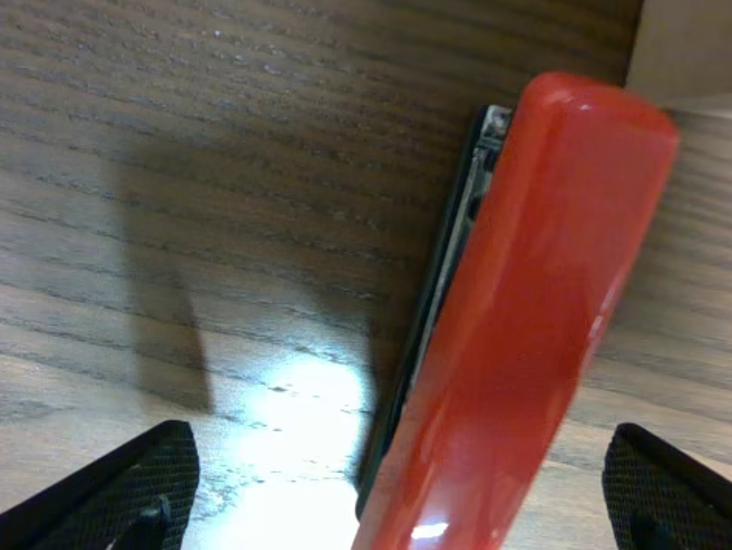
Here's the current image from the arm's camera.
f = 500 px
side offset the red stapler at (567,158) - Right by 0.8 inches.
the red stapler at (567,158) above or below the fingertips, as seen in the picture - Above.
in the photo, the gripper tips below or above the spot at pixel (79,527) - Above.
